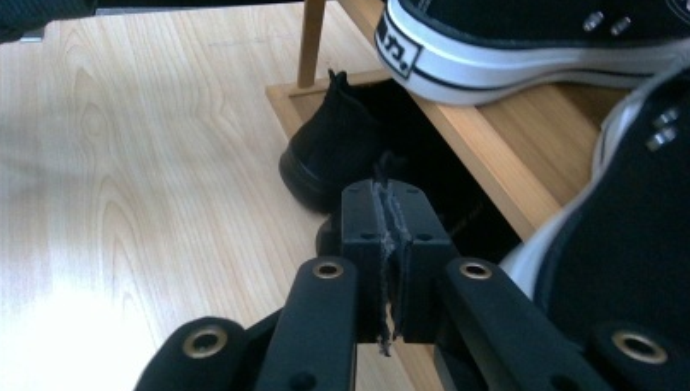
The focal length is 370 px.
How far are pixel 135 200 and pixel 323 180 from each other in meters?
0.169

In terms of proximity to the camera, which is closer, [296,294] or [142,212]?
[296,294]

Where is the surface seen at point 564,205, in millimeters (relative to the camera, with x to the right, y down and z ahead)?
(93, 4, 156)

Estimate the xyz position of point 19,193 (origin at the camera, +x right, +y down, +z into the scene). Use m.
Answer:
(-0.274, -0.001, 0.308)

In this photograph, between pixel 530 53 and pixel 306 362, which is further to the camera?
pixel 530 53

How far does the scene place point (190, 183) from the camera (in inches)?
13.61

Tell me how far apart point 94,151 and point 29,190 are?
6.0 cm

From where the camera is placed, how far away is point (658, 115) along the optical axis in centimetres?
14.6

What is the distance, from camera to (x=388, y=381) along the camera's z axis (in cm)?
28.2

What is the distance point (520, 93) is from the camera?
0.197 metres

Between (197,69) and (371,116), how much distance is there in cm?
26.7

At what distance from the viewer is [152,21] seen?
46.5 centimetres

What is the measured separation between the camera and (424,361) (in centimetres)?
29.3

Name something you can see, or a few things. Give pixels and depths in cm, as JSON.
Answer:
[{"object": "rack post", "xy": [313, 35], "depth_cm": 38.0}, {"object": "black shoe", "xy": [335, 149], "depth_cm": 29.2}]

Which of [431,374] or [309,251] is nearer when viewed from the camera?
[431,374]

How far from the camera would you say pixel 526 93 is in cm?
19.9

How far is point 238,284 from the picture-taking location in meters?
0.302

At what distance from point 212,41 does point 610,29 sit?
429 mm
